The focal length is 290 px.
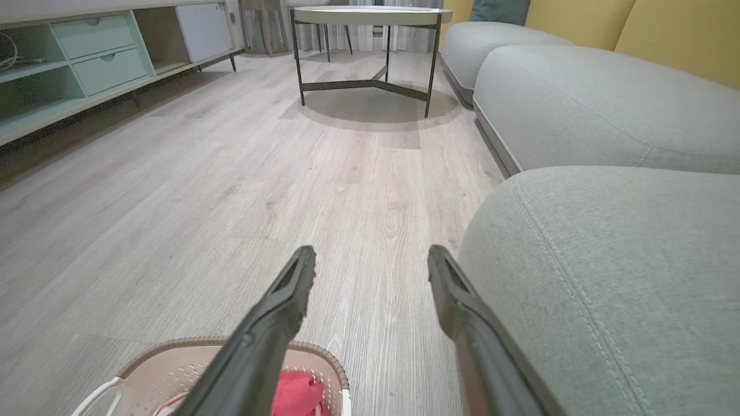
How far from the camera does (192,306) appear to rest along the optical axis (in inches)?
23.88

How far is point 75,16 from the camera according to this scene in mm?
1130

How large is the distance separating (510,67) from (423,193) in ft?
1.945

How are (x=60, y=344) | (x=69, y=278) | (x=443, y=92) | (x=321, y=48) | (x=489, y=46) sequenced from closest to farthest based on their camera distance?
(x=60, y=344) < (x=69, y=278) < (x=489, y=46) < (x=443, y=92) < (x=321, y=48)

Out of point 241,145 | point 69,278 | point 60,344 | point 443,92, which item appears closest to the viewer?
point 60,344

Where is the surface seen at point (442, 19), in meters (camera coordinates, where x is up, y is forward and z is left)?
(0.899, 1.357, -0.351)

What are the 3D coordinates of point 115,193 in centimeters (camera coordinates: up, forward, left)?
(4.6, 97.0, 87.6)

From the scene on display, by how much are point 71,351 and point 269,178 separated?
0.671 m

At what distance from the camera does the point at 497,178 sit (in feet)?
3.354

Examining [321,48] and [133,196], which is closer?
[133,196]

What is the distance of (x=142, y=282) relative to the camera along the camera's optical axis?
0.659 m

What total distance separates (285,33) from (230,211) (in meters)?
3.181

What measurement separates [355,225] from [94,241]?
72.8 cm

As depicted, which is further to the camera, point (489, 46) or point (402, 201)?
point (489, 46)

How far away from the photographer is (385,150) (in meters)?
1.216

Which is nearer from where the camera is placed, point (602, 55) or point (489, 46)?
point (602, 55)

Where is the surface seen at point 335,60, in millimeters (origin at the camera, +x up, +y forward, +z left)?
(1492, 2902, 340)

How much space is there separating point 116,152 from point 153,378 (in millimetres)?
1289

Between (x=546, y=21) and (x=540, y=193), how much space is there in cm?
231.9

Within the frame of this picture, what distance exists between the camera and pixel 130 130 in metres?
1.426

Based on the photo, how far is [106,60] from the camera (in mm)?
1308

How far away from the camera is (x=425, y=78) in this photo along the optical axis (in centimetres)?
221.9

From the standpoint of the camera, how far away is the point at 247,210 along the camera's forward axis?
2.898ft
